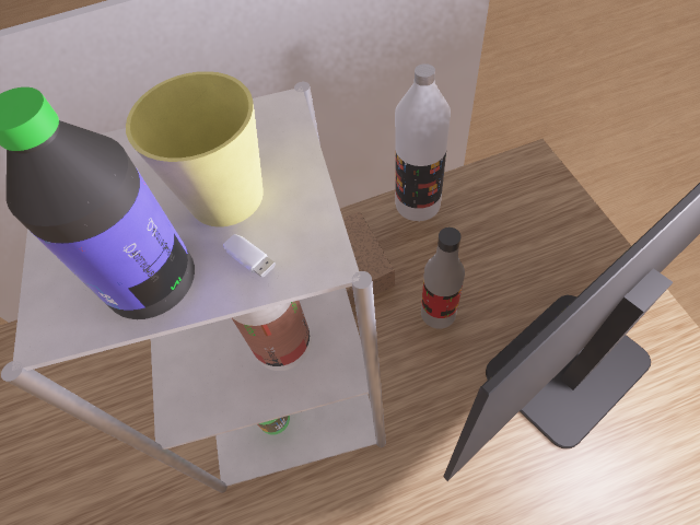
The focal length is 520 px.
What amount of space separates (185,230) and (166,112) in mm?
88

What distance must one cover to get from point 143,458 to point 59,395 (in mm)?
470

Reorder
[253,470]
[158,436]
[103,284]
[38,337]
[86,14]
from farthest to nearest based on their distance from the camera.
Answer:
1. [86,14]
2. [253,470]
3. [158,436]
4. [38,337]
5. [103,284]

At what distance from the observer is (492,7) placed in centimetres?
257.0

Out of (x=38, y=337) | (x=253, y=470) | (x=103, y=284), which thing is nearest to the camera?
(x=103, y=284)

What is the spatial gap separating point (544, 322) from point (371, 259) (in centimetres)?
30.5

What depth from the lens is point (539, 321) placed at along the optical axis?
0.857 m

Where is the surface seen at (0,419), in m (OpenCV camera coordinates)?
(-0.576, 0.258, 0.851)

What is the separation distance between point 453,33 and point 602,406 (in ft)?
2.731

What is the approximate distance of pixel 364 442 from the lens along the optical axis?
780 mm

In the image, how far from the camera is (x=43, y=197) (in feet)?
0.858

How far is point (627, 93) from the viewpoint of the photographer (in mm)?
2179

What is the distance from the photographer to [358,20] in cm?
104.3

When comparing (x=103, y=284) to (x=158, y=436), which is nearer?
(x=103, y=284)

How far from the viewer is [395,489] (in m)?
0.747

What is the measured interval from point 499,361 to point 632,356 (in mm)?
207

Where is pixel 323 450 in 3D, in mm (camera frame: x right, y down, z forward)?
(-40, 283, 779)

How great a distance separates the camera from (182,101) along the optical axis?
1.231ft

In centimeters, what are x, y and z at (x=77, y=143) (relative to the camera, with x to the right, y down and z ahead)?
(-14.0, -6.1, 26.5)

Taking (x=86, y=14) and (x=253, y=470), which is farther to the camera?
(x=86, y=14)

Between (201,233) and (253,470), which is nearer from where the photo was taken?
(201,233)

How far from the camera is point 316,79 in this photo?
1.120 meters

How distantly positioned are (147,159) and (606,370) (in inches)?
29.46
